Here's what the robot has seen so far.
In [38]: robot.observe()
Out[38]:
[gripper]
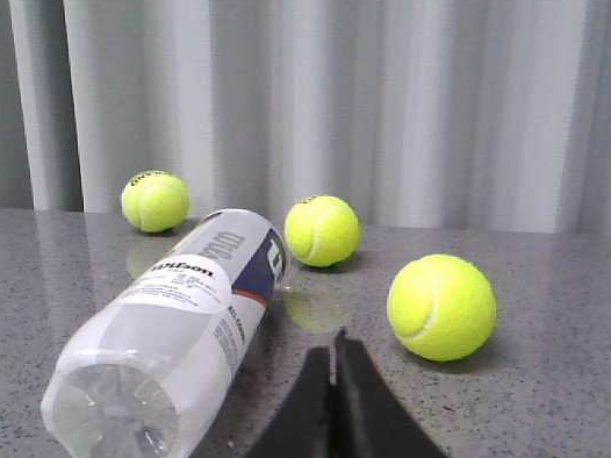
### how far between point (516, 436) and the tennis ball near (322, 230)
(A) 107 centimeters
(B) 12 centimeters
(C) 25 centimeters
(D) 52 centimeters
(C)

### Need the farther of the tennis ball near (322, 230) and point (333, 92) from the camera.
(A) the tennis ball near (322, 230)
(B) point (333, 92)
(B)

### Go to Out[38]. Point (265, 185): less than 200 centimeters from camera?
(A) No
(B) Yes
(B)

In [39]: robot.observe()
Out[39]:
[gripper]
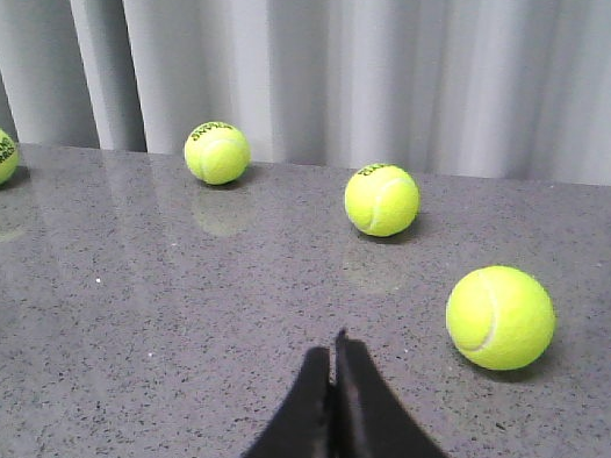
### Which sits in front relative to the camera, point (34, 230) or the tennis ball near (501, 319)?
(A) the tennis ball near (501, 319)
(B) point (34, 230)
(A)

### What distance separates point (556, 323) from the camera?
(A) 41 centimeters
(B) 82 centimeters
(A)

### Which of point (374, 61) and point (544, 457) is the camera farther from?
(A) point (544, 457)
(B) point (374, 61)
(B)

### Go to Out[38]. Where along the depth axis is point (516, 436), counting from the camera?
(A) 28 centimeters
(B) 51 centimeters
(A)

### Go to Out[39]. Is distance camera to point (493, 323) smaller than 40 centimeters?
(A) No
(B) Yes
(B)

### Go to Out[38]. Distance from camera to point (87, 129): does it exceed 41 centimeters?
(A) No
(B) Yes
(B)

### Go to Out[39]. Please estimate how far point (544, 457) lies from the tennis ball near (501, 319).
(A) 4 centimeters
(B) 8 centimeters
(B)

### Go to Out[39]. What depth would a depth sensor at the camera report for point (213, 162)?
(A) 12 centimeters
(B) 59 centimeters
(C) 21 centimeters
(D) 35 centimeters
(B)

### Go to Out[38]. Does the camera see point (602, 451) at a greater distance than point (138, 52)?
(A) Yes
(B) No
(B)

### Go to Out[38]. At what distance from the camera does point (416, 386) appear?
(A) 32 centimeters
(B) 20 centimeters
(A)

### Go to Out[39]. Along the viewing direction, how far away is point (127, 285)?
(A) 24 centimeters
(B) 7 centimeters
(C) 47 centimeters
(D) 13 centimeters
(C)

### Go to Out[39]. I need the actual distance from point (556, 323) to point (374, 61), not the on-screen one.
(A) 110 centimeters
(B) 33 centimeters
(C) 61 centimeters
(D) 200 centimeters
(B)

